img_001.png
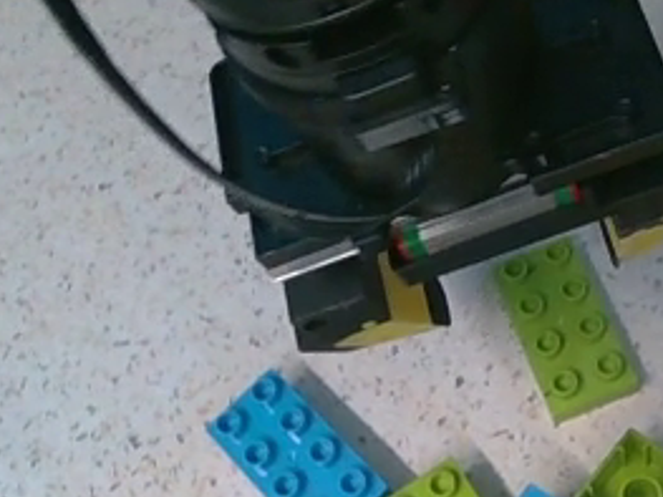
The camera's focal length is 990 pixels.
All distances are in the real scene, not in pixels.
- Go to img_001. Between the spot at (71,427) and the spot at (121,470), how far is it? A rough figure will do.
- 3 cm.
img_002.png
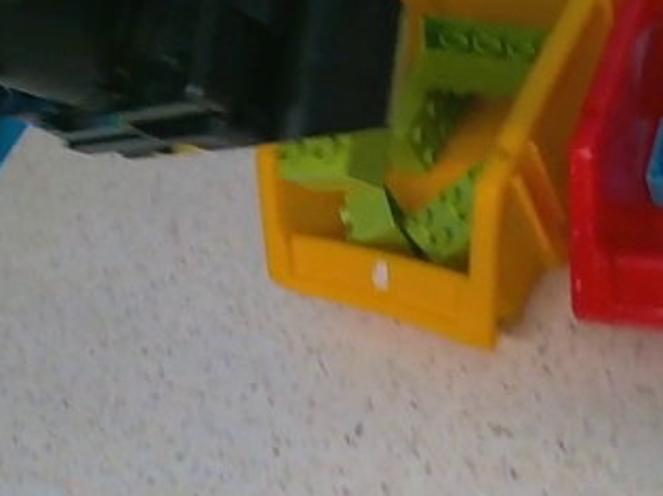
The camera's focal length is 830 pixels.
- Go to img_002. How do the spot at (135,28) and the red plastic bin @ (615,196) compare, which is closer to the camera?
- The spot at (135,28).
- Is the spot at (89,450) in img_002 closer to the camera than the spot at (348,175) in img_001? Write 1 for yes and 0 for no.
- 0
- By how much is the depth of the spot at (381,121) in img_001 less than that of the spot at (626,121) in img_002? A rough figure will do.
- 12 cm.
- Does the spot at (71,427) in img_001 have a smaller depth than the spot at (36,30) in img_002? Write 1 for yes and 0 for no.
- 0
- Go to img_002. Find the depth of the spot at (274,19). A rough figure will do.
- 20 cm.
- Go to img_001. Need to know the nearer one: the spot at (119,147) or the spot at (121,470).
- The spot at (121,470).
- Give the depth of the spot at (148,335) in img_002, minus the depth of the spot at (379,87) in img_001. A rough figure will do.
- 27 cm.
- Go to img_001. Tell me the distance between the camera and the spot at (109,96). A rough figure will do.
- 47 cm.
